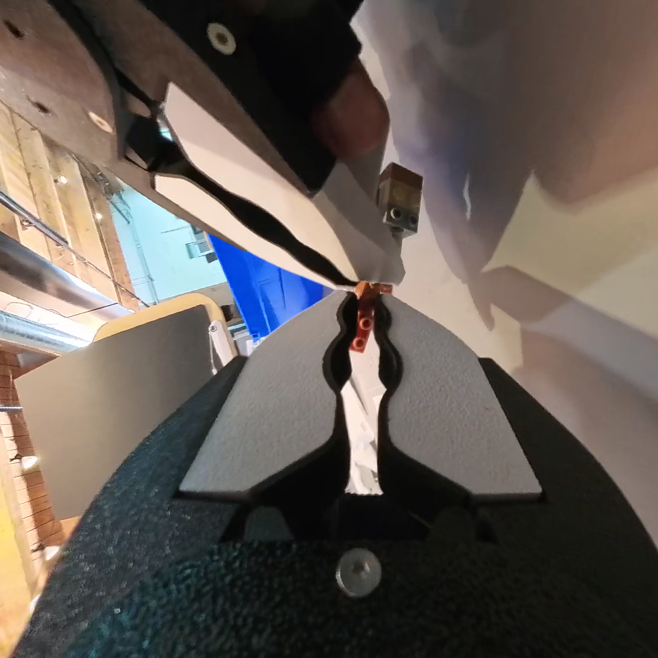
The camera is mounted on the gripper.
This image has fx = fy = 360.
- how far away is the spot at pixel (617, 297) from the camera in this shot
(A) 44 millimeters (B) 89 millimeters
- (B)
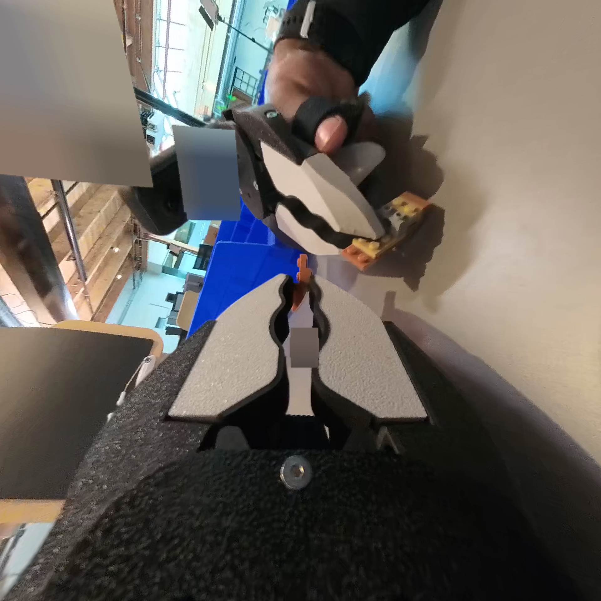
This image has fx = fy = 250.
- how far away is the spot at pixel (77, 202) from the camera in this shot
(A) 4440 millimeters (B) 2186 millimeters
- (A)
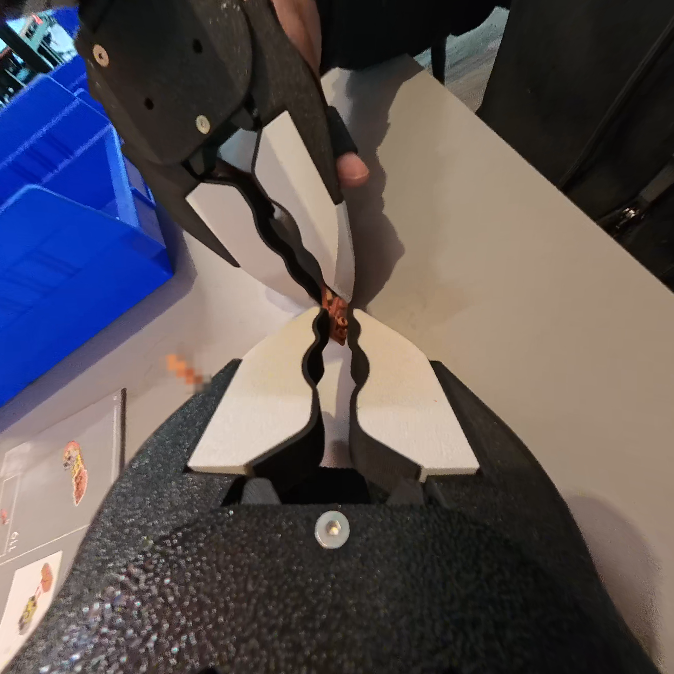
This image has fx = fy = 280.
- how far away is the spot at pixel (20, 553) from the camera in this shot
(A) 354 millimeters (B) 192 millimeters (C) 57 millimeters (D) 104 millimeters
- (B)
